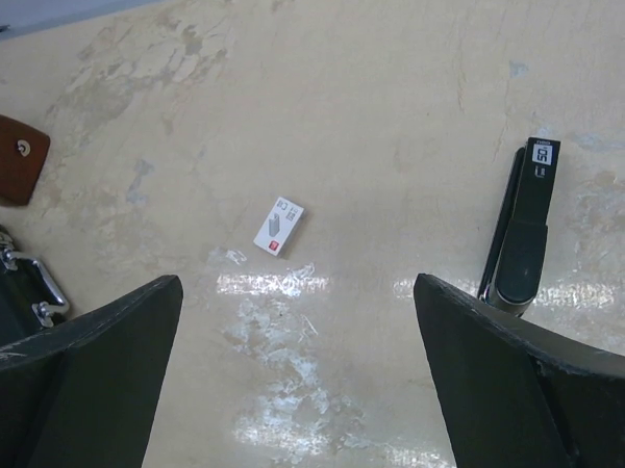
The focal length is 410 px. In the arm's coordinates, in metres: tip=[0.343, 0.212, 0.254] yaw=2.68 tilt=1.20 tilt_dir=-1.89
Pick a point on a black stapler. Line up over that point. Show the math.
Black stapler: pixel (513, 270)
Going straight down, the gripper lands at: (392, 330)
Gap right in the image ~ 0.094 m
Gap up in the image ~ 0.033 m
Image right, in the arm's axes = (cos(yaw), sin(yaw)) = (cos(2.68), sin(2.68)) = (-0.895, 0.445)
Image up, in the arm's axes = (-sin(yaw), cos(yaw)) = (-0.445, -0.895)
Move = gap right * image right + gap up * image up = 0.094 * (-0.895, 0.445) + 0.033 * (-0.445, -0.895) = (-0.099, 0.012) m
Target = tip + move = (0.343, 0.212) + (-0.099, 0.012) = (0.244, 0.224) m
Length of the move = sqrt((-0.099)**2 + 0.012**2) = 0.100 m
Already lined up (within 0.02 m)? 0.100 >= 0.02, so no
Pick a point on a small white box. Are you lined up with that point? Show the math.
Small white box: pixel (283, 218)
Going straight down, the gripper lands at: (392, 330)
Gap right in the image ~ -0.094 m
Gap up in the image ~ 0.108 m
Image right, in the arm's axes = (cos(yaw), sin(yaw)) = (cos(2.68), sin(2.68)) = (-0.895, 0.445)
Image up, in the arm's axes = (-sin(yaw), cos(yaw)) = (-0.445, -0.895)
Move = gap right * image right + gap up * image up = -0.094 * (-0.895, 0.445) + 0.108 * (-0.445, -0.895) = (0.036, -0.138) m
Target = tip + move = (0.343, 0.212) + (0.036, -0.138) = (0.379, 0.074) m
Length of the move = sqrt(0.036**2 + (-0.138)**2) = 0.143 m
Lined up (within 0.02 m)? 0.143 >= 0.02, so no
